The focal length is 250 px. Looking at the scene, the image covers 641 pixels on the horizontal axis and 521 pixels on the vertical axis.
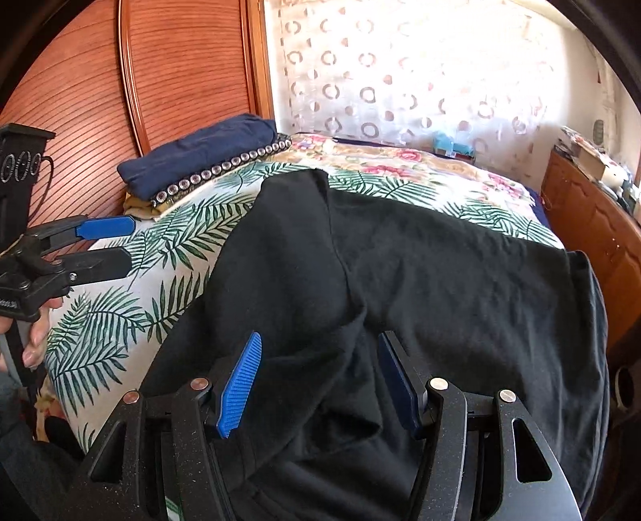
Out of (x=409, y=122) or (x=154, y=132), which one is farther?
(x=409, y=122)

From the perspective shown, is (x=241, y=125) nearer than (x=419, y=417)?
No

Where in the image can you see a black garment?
(400, 260)

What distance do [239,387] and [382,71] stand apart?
208.7 centimetres

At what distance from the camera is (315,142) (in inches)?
50.79

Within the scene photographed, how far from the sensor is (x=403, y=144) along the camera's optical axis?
68.16 inches

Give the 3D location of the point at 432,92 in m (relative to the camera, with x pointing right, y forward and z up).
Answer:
(0.848, 1.338, 1.350)

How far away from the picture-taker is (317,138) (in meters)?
1.316

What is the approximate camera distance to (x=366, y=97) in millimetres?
1566

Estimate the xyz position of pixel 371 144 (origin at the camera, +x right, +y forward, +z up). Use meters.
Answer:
(0.319, 1.306, 0.768)

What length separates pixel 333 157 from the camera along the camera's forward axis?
117.9 cm

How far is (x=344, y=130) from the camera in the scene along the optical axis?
6.033 ft

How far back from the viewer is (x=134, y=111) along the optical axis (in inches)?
21.10

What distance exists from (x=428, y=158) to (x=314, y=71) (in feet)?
4.152

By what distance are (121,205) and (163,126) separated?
338 mm

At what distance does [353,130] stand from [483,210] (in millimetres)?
1439

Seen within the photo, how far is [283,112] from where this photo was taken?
75.02 inches

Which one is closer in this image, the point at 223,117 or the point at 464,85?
the point at 223,117
